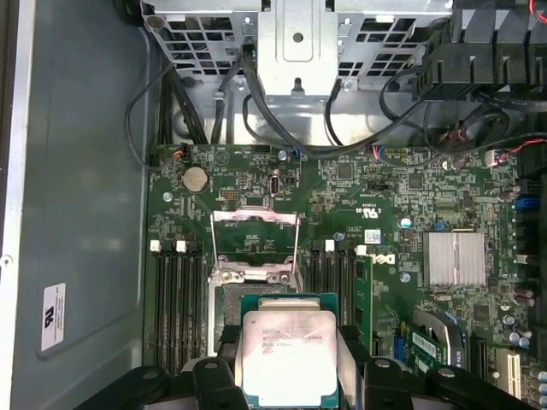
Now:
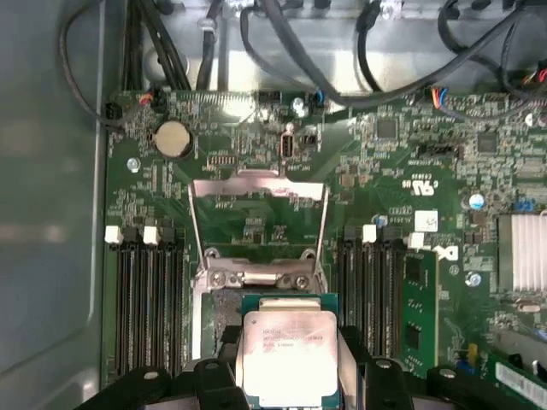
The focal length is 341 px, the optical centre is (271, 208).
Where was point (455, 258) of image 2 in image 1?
[393, 262]
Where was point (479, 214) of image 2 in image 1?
[409, 232]
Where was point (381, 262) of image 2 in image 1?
[340, 265]
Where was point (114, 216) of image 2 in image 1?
[154, 232]
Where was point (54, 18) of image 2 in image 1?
[123, 106]
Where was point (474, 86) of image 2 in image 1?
[410, 139]
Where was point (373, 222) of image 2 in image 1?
[334, 237]
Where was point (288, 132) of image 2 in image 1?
[275, 175]
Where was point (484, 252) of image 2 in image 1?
[413, 258]
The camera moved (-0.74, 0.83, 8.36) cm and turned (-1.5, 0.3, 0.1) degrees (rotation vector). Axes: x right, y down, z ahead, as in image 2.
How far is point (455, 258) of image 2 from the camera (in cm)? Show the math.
Match in image 1: (393, 262)
Lens distortion: small
With the camera's turn undone = (393, 262) rotated by (1.5, -0.3, -0.1) degrees = (391, 253)
Shift in x = 391 - 455 = -64 px
Pixels from centre = 391 - 271 = 120 px
Depth = (focal length * move right - pixels from centre * move ahead) / shift = (341 * (-0.74) - 120 * 8.36) / (-64) = (-252.34 - 1003.2) / (-64) = -1255.54 / (-64) = 19.6 cm
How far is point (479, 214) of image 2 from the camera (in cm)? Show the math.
Match in image 1: (409, 232)
Lens distortion: small
With the camera's turn undone = (409, 232) rotated by (1.5, -0.3, -0.1) degrees = (407, 223)
Shift in x = 407 - 479 = -72 px
Pixels from centre = 407 - 271 = 136 px
Depth = (focal length * move right - pixels from centre * move ahead) / shift = (341 * (-0.74) - 136 * 8.36) / (-72) = (-252.34 - 1136.96) / (-72) = -1389.3 / (-72) = 19.3 cm
